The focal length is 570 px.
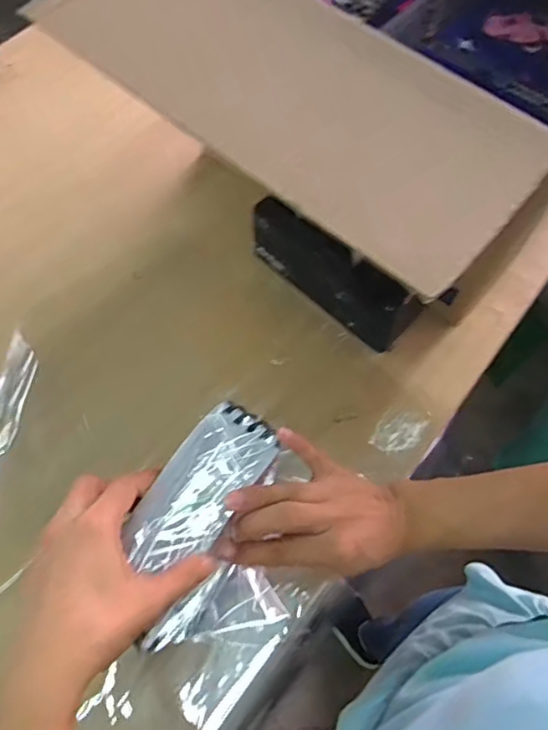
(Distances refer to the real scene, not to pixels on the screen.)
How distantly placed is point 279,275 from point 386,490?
0.32 meters

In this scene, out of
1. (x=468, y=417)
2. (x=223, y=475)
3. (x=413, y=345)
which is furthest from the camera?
(x=468, y=417)

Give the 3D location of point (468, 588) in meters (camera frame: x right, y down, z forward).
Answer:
(0.178, 0.204, 0.532)

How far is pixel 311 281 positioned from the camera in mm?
649

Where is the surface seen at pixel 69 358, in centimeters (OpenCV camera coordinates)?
(-23.6, -0.8, 66.5)

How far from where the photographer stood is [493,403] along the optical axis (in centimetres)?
167.7

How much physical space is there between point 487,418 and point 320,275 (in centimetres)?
122.3

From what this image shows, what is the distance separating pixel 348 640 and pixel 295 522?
115.7 centimetres

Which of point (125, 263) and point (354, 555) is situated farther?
point (125, 263)

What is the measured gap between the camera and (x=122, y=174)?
73.1 cm

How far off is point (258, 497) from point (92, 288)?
40.2 cm

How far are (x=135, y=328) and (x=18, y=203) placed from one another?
0.883ft

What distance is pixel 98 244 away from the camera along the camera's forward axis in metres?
0.71

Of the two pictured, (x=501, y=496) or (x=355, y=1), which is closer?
(x=501, y=496)

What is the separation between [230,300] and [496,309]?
0.32 meters

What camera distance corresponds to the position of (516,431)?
168.3 cm

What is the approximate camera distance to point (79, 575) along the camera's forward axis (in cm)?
30.6

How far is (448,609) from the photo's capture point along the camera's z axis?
1.663 feet

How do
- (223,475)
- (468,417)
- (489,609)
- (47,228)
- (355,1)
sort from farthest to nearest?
1. (468,417)
2. (47,228)
3. (355,1)
4. (489,609)
5. (223,475)

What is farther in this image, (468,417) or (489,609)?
(468,417)

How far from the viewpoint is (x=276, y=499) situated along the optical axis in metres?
0.38

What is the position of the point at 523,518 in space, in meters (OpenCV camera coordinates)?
(0.177, 0.108, 0.409)

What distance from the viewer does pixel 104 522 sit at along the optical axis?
0.33 metres
